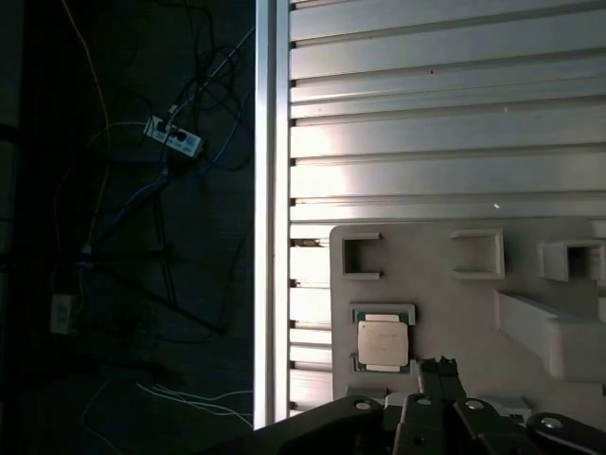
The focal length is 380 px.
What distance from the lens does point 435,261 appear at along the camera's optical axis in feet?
1.06

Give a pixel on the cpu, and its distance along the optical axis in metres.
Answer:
[383, 342], 0.316 metres

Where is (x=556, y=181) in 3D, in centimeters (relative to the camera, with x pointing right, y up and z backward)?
(21.2, 4.4, -31.0)

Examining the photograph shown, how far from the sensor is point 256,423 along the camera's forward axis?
361 mm

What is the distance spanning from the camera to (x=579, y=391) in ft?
0.95

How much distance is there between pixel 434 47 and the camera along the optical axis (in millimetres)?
337

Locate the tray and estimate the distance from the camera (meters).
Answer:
[445, 303], 0.319 meters

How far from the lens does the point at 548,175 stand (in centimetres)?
31.1

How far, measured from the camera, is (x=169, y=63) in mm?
1395

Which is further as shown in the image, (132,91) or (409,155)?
(132,91)

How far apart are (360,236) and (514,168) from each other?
0.475ft

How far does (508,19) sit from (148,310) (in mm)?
1389

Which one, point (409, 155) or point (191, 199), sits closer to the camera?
point (409, 155)

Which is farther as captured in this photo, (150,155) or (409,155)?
(150,155)

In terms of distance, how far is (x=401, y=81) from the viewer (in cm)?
34.5

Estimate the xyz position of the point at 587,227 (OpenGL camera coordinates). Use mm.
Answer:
(229, 6, -297)

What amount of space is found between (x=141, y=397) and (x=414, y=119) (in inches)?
56.72

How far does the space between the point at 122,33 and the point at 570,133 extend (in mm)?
1635

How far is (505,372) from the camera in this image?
0.30m
